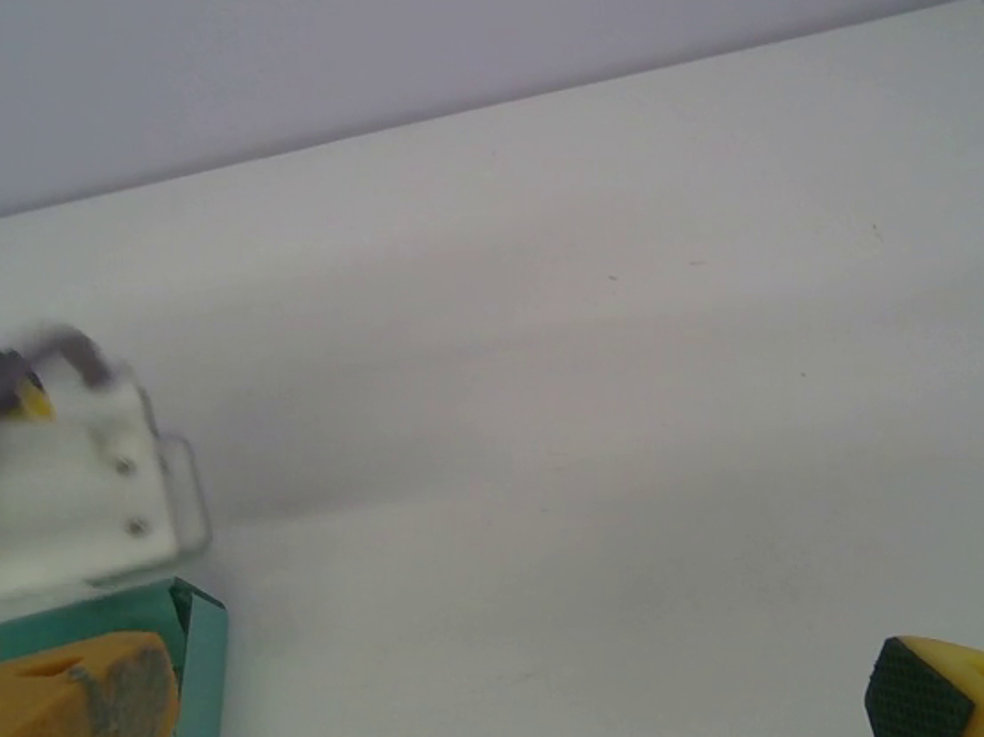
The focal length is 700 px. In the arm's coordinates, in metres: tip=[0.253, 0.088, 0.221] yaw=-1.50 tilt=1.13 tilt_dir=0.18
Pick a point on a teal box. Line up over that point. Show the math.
Teal box: pixel (169, 609)
Where the gripper would land: below the image
Error right in the image ≈ -0.207 m
Error up in the image ≈ 0.095 m
Image right, in the arm's axes = (cos(yaw), sin(yaw)) = (cos(-1.50), sin(-1.50)) = (0.071, -0.997)
Image up, in the arm's axes = (-sin(yaw), cos(yaw)) = (0.997, 0.071)
Move = error right · image right + error up · image up = -0.207 · (0.071, -0.997) + 0.095 · (0.997, 0.071) = (0.080, 0.213) m
Goal = tip + move = (0.253, 0.088) + (0.080, 0.213) = (0.333, 0.301) m
Distance to move = √(0.080² + 0.213²) = 0.228 m
Already lined up (within 0.02 m)? 0.228 ≥ 0.02, so no
